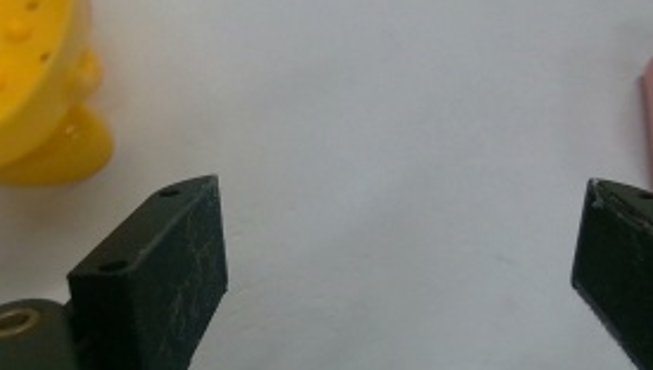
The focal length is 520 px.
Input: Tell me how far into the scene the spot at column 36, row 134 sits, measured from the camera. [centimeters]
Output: 14 centimeters
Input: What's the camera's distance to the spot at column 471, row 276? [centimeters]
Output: 17 centimeters
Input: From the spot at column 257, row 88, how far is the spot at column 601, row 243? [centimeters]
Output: 14 centimeters
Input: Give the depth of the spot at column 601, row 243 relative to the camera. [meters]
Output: 0.09 meters
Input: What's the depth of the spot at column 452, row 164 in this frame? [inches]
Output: 8 inches
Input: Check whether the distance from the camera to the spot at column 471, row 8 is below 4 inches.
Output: No
